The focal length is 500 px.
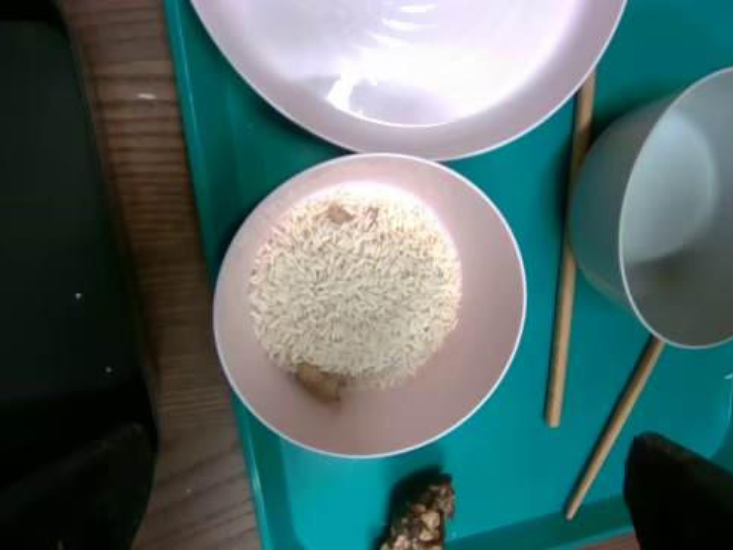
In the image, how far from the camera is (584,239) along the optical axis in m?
0.22

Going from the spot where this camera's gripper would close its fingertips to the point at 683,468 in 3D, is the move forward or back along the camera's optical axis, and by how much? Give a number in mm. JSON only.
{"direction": "back", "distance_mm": 19}

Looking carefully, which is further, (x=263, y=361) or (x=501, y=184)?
(x=501, y=184)

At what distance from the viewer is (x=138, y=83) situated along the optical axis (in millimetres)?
199

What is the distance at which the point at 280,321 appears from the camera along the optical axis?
0.21 m

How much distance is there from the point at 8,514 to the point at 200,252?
0.16m

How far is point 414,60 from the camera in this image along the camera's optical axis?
0.21 m

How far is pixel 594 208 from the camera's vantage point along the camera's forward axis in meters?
0.21

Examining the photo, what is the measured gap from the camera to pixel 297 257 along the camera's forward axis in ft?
0.68

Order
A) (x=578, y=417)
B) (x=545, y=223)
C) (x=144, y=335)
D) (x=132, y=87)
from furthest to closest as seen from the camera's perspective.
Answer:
(x=578, y=417) → (x=545, y=223) → (x=144, y=335) → (x=132, y=87)

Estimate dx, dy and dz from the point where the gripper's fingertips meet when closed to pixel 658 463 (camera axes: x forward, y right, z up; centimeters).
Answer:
(-1.3, 4.7, 0.2)

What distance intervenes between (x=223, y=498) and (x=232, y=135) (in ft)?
0.57

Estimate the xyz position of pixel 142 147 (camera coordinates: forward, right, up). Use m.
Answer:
(0.205, -0.090, 0.052)

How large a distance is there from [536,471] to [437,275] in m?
0.14

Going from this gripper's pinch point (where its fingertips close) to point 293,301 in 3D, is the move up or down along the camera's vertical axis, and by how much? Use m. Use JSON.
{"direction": "up", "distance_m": 0.023}

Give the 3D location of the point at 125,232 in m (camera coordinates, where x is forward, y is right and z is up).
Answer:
(0.211, -0.100, 0.017)

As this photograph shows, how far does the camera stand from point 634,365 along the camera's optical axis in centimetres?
27.3

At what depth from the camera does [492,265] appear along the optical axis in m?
0.20

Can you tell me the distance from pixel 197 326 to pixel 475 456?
159mm

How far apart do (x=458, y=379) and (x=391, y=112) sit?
11.9cm

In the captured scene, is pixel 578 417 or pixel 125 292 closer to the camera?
pixel 125 292

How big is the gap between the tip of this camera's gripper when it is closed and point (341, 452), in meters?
0.10

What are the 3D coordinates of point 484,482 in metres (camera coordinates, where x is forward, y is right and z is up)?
(0.270, 0.066, -0.114)

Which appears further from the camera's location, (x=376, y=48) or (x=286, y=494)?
(x=286, y=494)

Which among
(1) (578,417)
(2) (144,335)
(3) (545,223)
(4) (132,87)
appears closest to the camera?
(4) (132,87)

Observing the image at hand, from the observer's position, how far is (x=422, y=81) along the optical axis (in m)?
0.21

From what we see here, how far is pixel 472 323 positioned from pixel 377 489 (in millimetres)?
106
